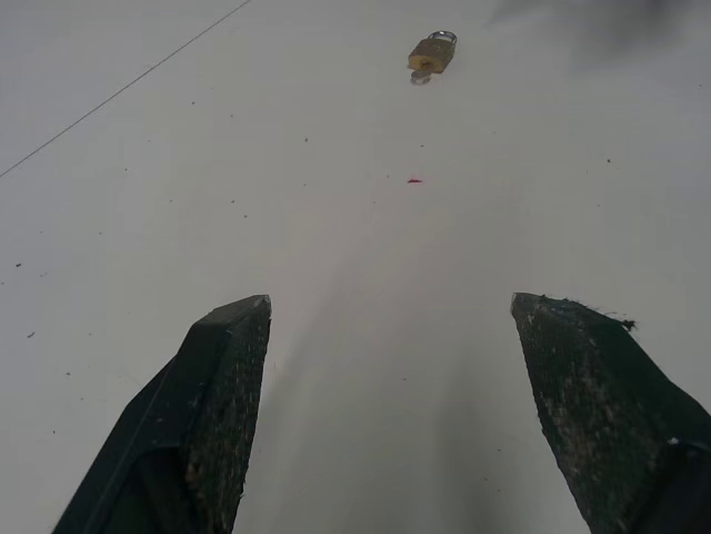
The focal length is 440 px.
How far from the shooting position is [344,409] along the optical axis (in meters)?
0.142

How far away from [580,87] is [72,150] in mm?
291

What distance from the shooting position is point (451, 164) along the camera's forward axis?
21.3 centimetres

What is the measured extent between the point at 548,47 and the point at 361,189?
16.2 cm

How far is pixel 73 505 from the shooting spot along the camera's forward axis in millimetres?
55

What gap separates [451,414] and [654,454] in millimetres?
79

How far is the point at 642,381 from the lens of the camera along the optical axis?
0.065 meters

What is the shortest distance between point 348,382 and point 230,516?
0.080 m

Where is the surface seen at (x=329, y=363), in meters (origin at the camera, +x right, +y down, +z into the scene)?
(-0.009, 0.033, 0.155)

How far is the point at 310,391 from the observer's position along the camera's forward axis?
0.148m

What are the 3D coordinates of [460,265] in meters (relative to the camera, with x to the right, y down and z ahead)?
(0.042, -0.002, 0.175)

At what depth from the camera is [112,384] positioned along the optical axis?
0.508 ft

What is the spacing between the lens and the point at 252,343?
87 mm

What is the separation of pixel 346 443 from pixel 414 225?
0.098m

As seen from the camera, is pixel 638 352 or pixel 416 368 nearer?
pixel 638 352

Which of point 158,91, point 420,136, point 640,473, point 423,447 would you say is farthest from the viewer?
point 158,91

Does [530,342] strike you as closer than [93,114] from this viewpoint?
Yes

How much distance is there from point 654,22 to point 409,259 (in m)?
0.239

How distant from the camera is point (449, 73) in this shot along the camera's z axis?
0.853ft

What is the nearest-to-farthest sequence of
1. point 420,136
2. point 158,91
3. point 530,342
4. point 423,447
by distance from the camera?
point 530,342 < point 423,447 < point 420,136 < point 158,91

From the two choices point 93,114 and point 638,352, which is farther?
point 93,114

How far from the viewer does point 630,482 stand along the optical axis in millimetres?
62

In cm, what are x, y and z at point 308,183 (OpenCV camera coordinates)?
(-2.3, -4.3, 21.5)
